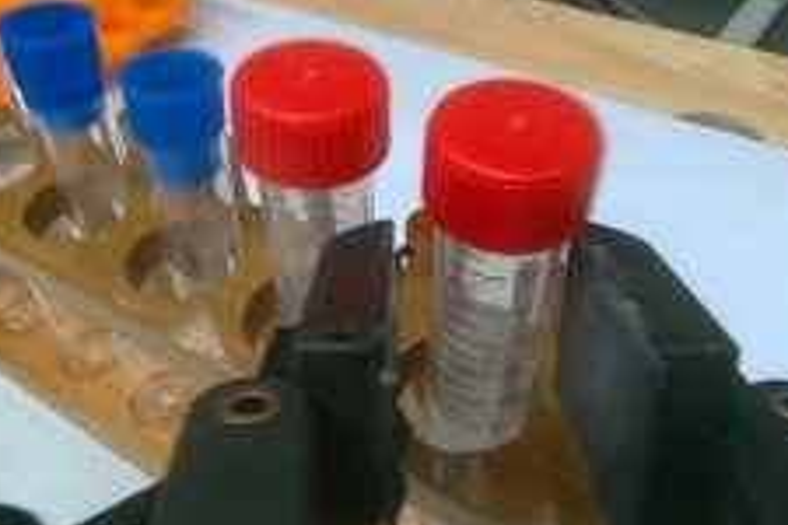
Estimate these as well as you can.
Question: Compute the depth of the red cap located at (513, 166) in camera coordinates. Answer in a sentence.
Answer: From the viewpoint of this photo, the red cap located at (513, 166) is 6.9cm away.

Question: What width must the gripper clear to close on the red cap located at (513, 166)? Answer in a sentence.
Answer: The estimated width of the red cap located at (513, 166) is 1.6cm.

